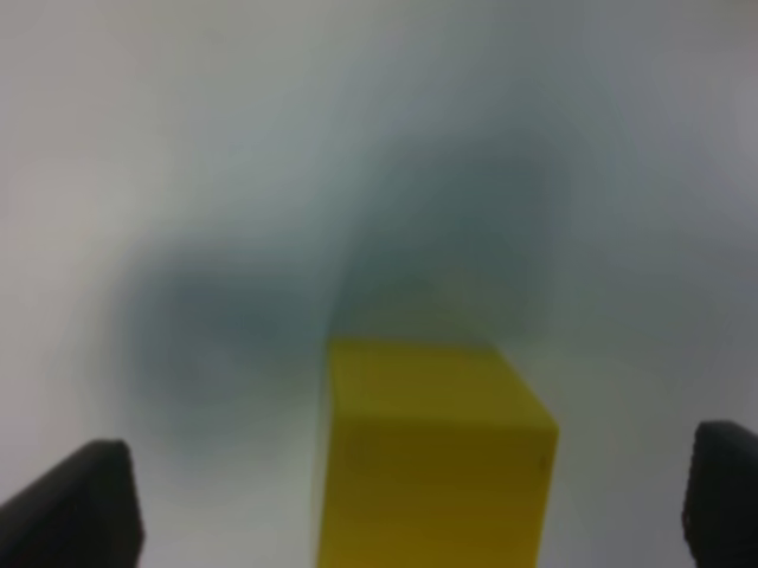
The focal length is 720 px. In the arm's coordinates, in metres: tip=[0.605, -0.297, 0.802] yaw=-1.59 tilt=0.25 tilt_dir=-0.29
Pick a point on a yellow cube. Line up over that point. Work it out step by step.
Yellow cube: pixel (434, 456)
Where the gripper would land: (396, 464)
Gap right in the picture ≈ 0.006 m
Gap up in the picture ≈ 0.003 m
Picture right, in the arm's axes = (cos(yaw), sin(yaw)) = (cos(-1.59), sin(-1.59)) = (-0.019, -1.000)
Picture up, in the arm's axes = (-sin(yaw), cos(yaw)) = (1.000, -0.019)
Move = gap right * picture right + gap up * picture up = 0.006 * (-0.019, -1.000) + 0.003 * (1.000, -0.019) = (0.003, -0.006) m
Goal = tip + move = (0.605, -0.297) + (0.003, -0.006) = (0.608, -0.303) m
Distance to move = sqrt(0.003^2 + (-0.006)^2) = 0.007 m
Lined up before the move (within 0.02 m)? 0.007 < 0.02, so yes
